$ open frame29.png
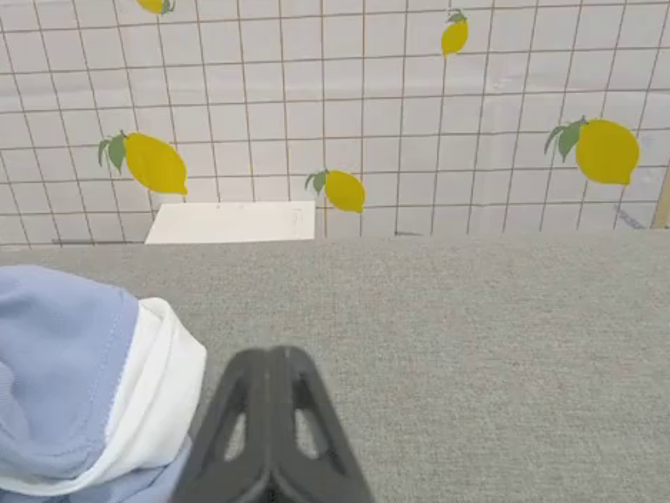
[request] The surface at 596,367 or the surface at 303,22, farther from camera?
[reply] surface at 303,22
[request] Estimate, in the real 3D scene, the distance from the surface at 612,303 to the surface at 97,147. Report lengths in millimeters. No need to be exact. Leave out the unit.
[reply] 726
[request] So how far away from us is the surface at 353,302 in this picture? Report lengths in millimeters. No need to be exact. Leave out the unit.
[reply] 380
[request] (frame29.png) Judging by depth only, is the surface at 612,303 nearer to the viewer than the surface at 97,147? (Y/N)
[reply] Y
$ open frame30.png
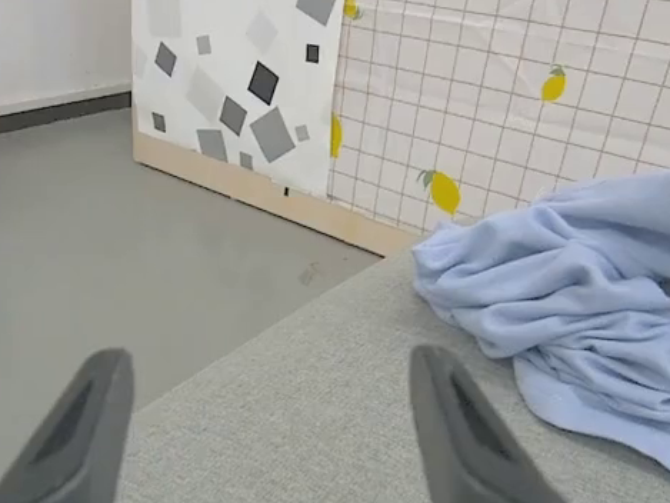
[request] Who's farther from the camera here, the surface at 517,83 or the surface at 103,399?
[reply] surface at 517,83
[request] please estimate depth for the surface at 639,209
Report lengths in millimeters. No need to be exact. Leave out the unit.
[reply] 325
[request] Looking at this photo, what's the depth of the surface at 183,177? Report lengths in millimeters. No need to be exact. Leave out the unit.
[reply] 1573
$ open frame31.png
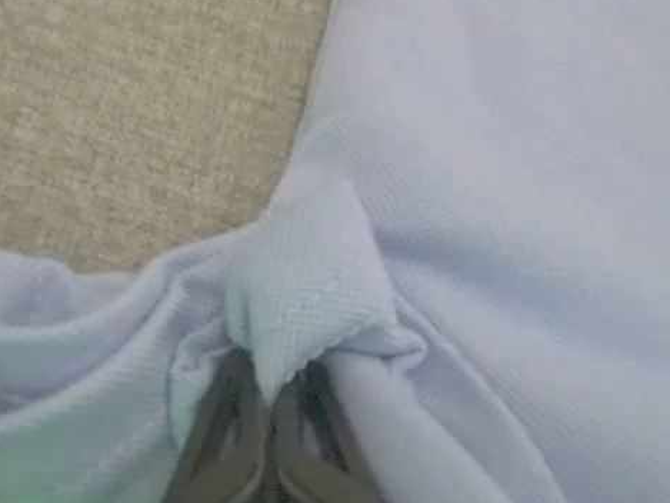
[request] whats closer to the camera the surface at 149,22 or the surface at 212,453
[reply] surface at 212,453
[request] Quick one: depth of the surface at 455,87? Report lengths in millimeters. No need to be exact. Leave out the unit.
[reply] 137
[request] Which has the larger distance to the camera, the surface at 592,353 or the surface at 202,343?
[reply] surface at 592,353
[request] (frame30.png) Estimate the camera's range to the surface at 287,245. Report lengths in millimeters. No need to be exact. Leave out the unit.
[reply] 1345
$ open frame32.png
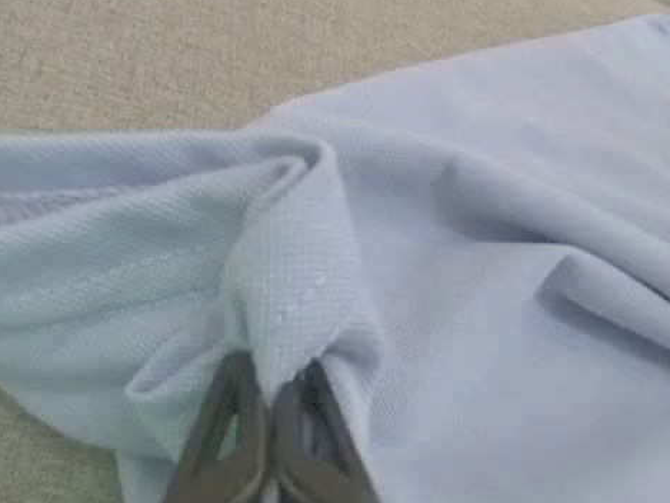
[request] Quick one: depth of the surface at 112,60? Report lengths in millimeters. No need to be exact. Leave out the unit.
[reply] 192
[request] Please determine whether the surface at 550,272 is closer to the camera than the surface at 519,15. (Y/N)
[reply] Y
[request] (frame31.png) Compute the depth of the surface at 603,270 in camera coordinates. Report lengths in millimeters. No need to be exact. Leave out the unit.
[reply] 130
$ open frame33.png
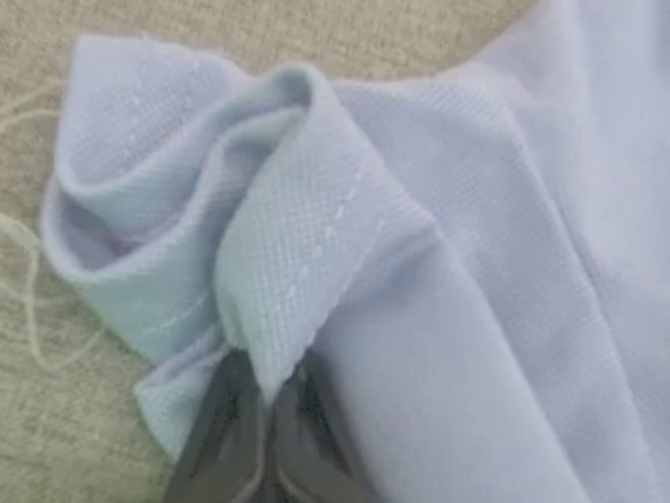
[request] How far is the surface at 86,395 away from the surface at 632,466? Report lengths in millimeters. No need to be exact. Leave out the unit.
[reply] 82
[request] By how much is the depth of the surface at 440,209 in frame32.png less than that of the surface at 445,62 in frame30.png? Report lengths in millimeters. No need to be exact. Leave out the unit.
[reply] 937
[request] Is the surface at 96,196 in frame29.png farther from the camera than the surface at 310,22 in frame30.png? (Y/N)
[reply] N
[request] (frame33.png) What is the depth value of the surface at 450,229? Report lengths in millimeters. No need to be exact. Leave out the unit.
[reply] 114
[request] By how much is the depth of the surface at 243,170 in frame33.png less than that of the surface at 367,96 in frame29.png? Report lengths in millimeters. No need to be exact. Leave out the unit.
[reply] 794
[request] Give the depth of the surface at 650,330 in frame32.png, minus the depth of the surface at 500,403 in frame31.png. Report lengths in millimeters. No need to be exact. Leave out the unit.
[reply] 88
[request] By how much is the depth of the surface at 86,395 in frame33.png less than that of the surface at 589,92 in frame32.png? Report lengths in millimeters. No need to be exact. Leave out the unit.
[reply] 187
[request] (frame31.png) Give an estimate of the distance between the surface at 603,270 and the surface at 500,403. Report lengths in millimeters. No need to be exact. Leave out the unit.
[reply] 34
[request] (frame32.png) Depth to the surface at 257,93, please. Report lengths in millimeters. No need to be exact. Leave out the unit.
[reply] 209
